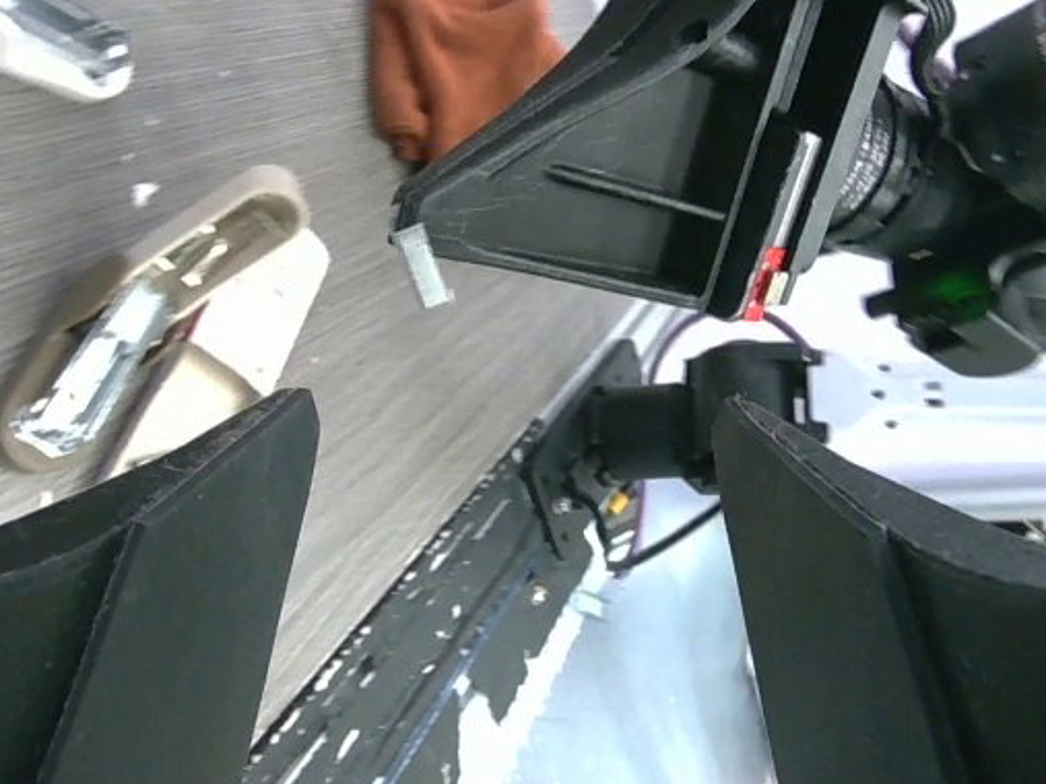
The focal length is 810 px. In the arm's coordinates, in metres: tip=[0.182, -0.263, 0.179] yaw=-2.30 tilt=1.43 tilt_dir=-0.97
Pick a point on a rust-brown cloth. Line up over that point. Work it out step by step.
Rust-brown cloth: at (463, 44)
Where the gripper would land: (9, 489)
Offset right in the picture: about 0.137 m
Offset up in the picture: about 0.244 m
Picture right, in the arm's axes = (cos(yaw), sin(yaw)) = (cos(-2.30), sin(-2.30)) = (-0.666, -0.746)
Picture up, in the arm's axes = (-sin(yaw), cos(yaw)) = (0.746, -0.666)
Move = offset right * picture right + offset up * picture up = 0.137 * (-0.666, -0.746) + 0.244 * (0.746, -0.666) = (0.091, -0.265) m
Target = tip + move = (0.182, -0.263) + (0.091, -0.265) = (0.273, -0.528) m
Distance to move = sqrt(0.091^2 + (-0.265)^2) = 0.280 m
Lined up before moving (within 0.02 m)? 0.280 >= 0.02, so no
